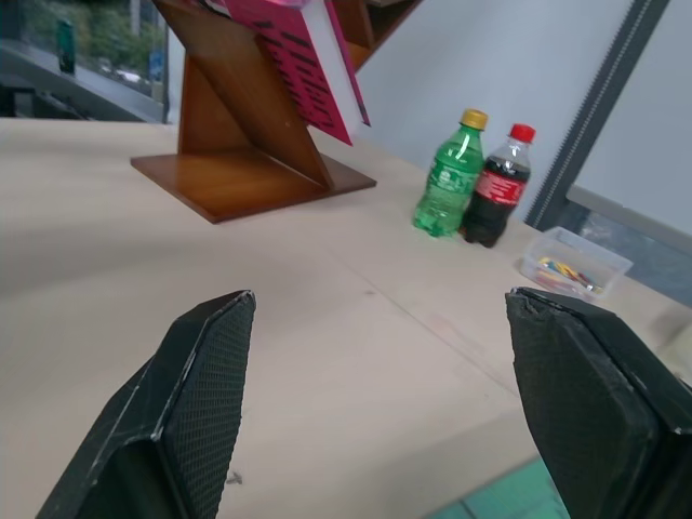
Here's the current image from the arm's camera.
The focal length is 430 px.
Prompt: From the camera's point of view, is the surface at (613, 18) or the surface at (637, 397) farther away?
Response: The surface at (613, 18)

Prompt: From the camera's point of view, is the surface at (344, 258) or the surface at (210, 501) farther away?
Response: The surface at (344, 258)

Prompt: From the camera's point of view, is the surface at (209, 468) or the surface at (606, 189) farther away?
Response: The surface at (606, 189)

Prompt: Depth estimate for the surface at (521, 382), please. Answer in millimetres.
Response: Roughly 94 millimetres

